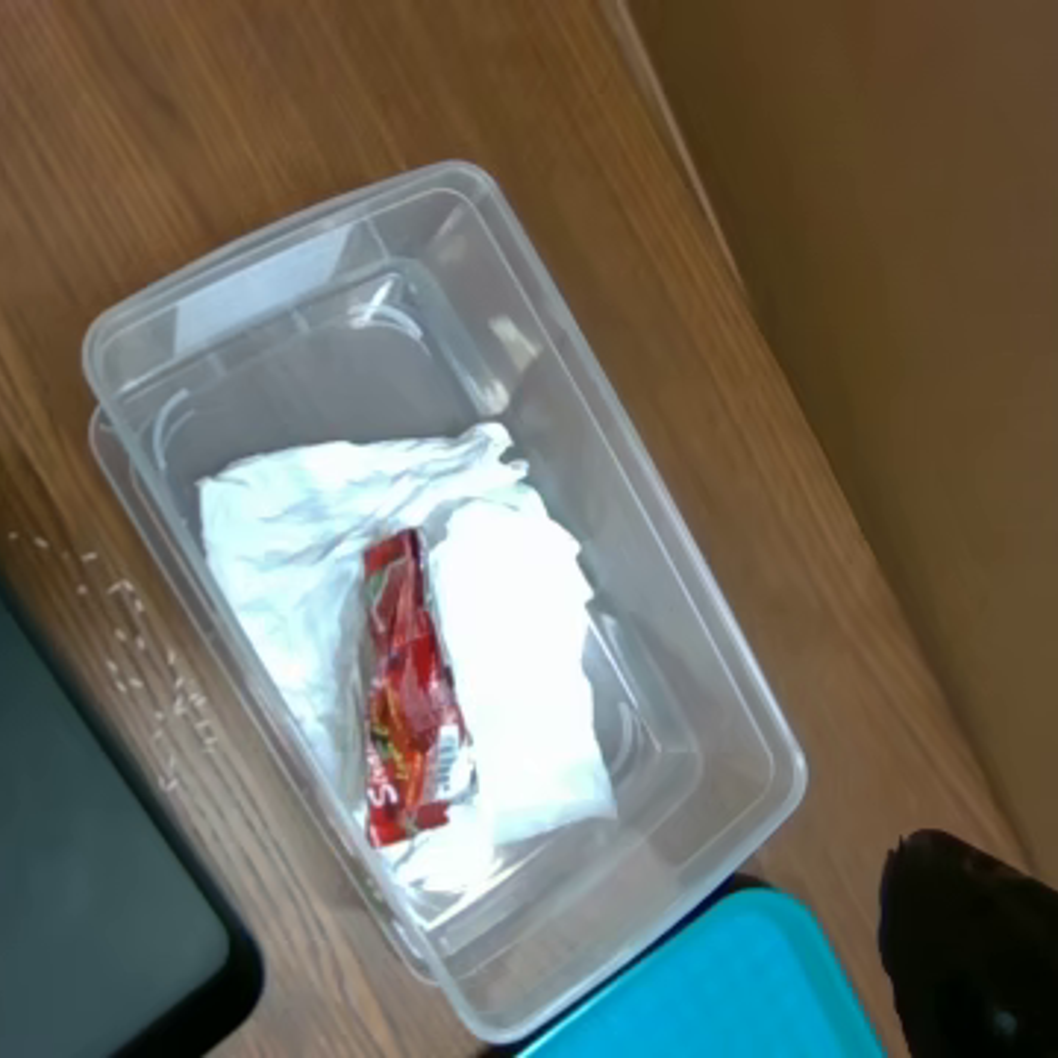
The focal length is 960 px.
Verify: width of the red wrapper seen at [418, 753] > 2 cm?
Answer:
yep
